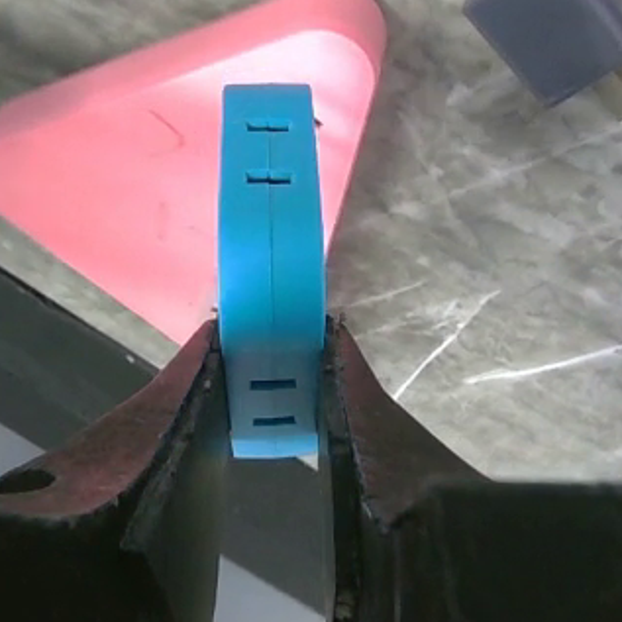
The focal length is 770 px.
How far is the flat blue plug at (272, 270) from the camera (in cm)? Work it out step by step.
True span ≈ 1.6 cm
Endpoints: (218, 270), (324, 270)
Span in pixels = 324 − 218 = 106 px
Distance from the camera = focal length × true span / span in pixels = 770 × 1.6 / 106 = 11.6 cm
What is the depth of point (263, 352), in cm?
12.2
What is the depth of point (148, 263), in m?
0.252
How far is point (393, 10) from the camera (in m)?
0.215
